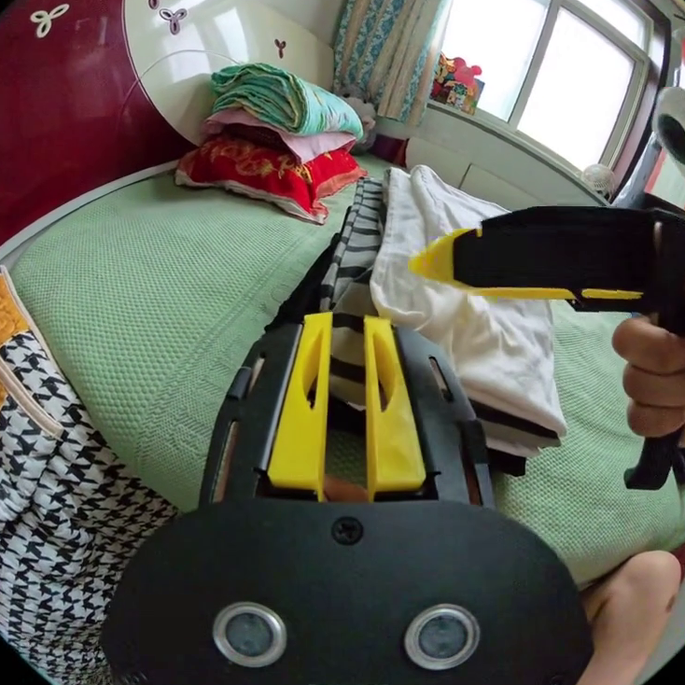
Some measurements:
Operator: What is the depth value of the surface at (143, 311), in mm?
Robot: 238 mm
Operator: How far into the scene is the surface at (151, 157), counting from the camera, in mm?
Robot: 389 mm
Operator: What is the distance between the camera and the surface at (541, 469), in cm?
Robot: 23.4 cm
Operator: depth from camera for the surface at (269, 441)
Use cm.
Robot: 7.1 cm
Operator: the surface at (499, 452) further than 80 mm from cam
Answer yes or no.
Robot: yes
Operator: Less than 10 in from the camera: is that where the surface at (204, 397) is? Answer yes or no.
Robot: yes
